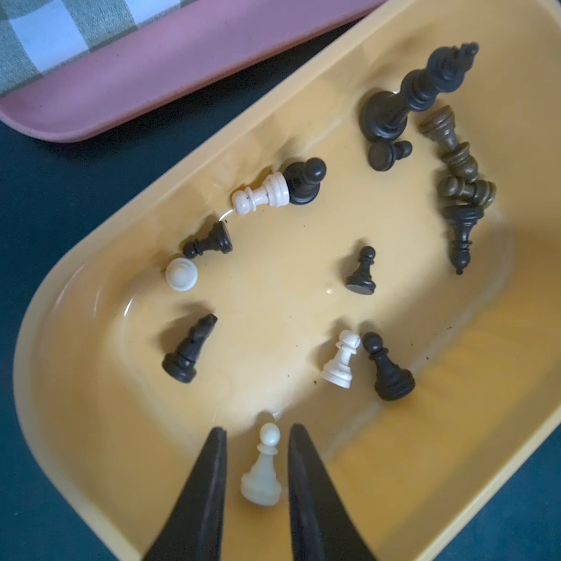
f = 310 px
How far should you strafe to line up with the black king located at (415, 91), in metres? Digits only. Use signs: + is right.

+0.071

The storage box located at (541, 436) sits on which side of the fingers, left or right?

right

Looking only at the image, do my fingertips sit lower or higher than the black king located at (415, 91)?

lower

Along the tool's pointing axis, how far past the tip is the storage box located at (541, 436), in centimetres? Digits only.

2.1

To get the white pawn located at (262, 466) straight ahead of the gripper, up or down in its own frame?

down

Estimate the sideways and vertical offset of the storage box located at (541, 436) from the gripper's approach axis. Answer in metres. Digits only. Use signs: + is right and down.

[+0.112, +0.022]

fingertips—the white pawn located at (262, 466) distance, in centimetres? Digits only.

7.7

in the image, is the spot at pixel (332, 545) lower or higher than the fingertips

lower

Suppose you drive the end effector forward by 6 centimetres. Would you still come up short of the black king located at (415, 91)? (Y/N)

Y

